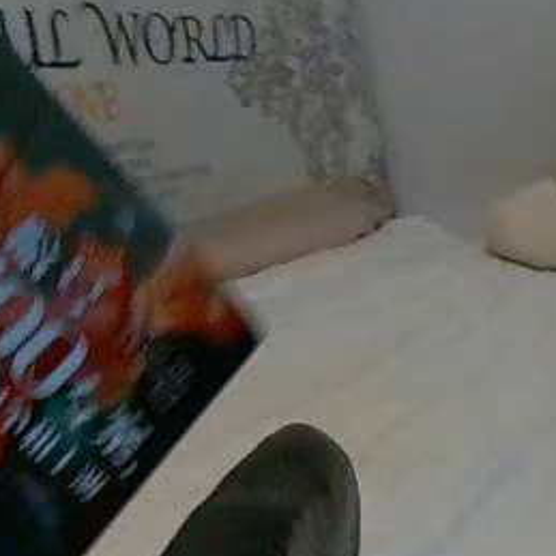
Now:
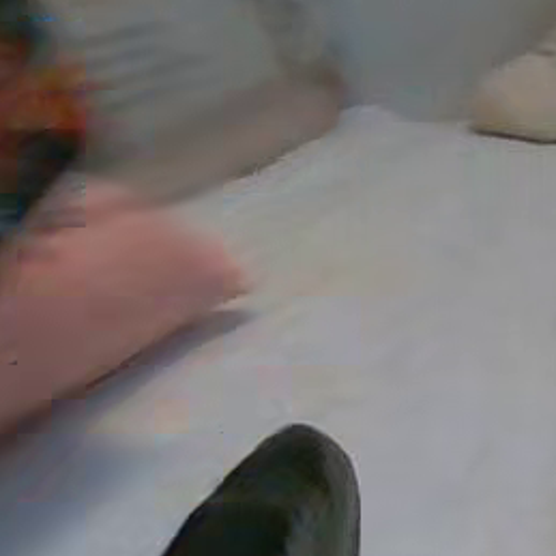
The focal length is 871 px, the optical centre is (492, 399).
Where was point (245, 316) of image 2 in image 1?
hidden
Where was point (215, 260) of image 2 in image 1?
hidden
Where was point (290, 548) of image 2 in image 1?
on the gripper
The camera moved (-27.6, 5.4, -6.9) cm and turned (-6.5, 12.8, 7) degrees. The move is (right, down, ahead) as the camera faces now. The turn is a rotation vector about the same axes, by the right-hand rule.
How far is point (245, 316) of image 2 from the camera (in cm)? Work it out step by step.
In image 1: hidden, so can't triangulate
Depth by eye ≈ 60.0 cm
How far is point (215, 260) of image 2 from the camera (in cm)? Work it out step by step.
In image 1: hidden, so can't triangulate
Depth by eye ≈ 57.1 cm
